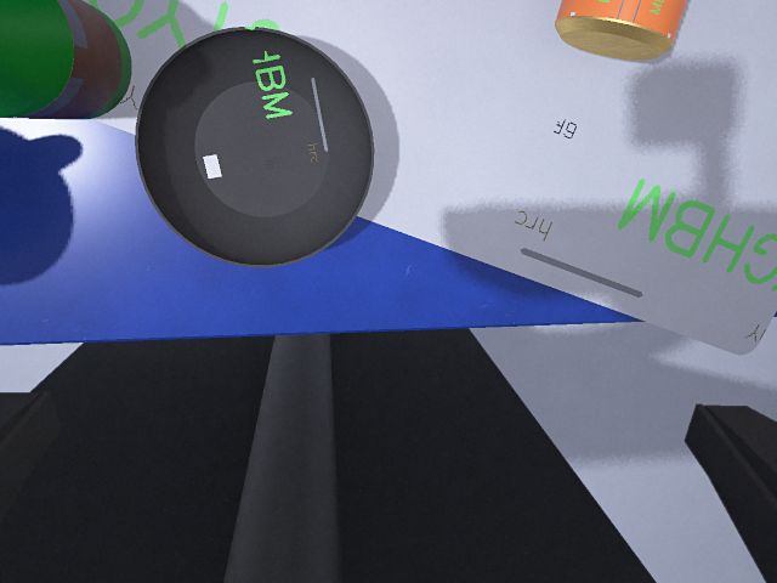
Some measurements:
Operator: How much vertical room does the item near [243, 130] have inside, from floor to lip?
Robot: ~2.6cm
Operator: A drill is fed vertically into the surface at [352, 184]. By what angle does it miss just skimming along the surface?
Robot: ~37 deg
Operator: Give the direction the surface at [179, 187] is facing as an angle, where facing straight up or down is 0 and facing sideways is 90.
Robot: ~46 deg
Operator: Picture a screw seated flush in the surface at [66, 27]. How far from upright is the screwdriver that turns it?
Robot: ~90 deg
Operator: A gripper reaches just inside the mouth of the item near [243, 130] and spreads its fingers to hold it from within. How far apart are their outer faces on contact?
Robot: ~10.3cm
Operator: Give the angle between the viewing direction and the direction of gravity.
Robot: ~17 deg
